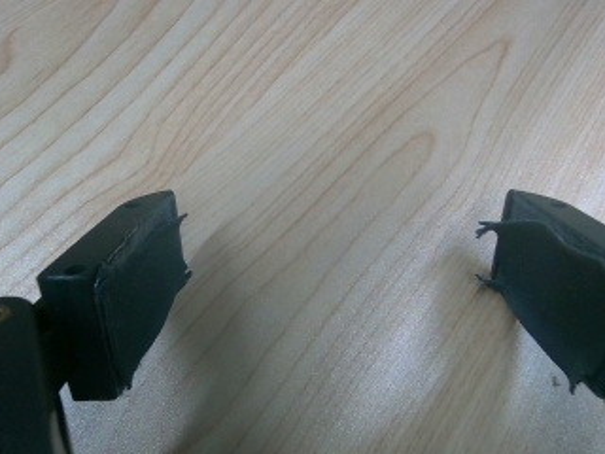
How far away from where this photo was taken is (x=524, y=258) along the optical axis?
8.3cm

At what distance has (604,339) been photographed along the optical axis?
65 mm

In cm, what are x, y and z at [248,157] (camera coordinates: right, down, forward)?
(-1.5, -2.0, 11.7)

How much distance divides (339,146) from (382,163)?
0.01 meters

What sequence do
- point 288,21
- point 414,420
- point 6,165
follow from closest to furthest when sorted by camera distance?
1. point 414,420
2. point 6,165
3. point 288,21

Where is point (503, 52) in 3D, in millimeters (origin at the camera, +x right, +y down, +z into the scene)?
(66, -57, 132)

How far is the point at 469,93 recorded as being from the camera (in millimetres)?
125

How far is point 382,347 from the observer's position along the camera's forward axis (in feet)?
0.31

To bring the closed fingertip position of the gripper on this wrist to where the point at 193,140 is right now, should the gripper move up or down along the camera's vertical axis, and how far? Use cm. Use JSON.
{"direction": "up", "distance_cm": 2.7}

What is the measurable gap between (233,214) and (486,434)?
0.08m

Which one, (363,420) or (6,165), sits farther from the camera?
(6,165)

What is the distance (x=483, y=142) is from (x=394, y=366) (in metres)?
0.07

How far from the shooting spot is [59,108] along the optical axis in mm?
125

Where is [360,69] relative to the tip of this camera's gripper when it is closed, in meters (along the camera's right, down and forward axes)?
(0.006, -0.052, 0.018)

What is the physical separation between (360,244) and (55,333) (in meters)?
0.07

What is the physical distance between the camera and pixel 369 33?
136 millimetres

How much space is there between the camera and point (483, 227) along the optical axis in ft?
0.35

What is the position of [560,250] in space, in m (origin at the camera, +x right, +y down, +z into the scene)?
(0.047, 0.004, 0.073)

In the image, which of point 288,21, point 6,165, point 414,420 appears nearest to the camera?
point 414,420

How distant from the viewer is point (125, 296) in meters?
0.07

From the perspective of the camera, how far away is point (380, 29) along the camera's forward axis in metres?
0.14

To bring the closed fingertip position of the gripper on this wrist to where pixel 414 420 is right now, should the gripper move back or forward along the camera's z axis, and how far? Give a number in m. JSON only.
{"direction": "back", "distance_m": 0.022}

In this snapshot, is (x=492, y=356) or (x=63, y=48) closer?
(x=492, y=356)

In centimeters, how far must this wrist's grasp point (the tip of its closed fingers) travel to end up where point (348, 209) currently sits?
0.7

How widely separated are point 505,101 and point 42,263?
5.46 inches

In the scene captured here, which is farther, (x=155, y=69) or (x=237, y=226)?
(x=155, y=69)
